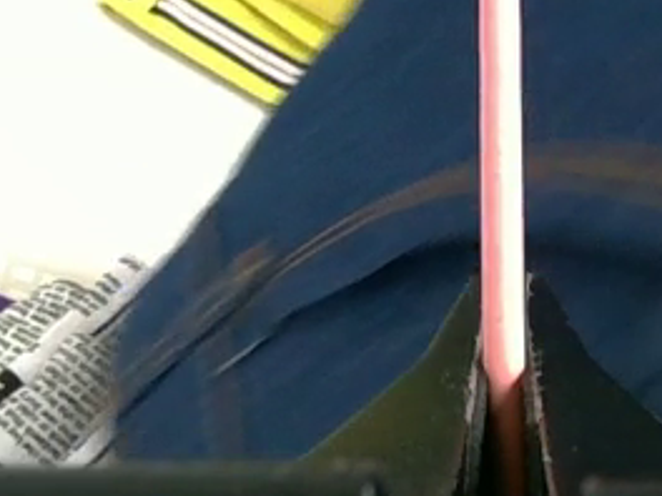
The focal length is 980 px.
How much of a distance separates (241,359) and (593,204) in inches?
3.66

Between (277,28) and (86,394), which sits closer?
(86,394)

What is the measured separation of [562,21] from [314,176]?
0.214 feet

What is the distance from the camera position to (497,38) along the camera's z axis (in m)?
0.106

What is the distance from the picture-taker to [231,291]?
9.44 inches

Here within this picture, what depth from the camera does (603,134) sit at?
186 mm

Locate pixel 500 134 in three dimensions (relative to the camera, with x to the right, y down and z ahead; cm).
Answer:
(1.9, -1.3, 10.7)

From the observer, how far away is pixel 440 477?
0.254 ft

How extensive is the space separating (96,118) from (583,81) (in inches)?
15.08

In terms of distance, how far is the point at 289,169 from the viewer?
0.231 metres

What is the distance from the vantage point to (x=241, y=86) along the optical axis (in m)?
0.560

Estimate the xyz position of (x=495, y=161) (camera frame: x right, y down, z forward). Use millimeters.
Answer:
(18, -10, 108)

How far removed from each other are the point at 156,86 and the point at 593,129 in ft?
1.313

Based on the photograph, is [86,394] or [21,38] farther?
[21,38]

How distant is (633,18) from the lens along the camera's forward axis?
0.191m

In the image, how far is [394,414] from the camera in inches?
3.69

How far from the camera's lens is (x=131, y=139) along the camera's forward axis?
1.753 ft

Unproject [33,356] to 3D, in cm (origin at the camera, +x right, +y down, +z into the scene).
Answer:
(-9.3, 3.4, 33.9)

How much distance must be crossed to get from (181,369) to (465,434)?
0.567ft

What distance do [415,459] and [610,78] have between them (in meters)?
0.129
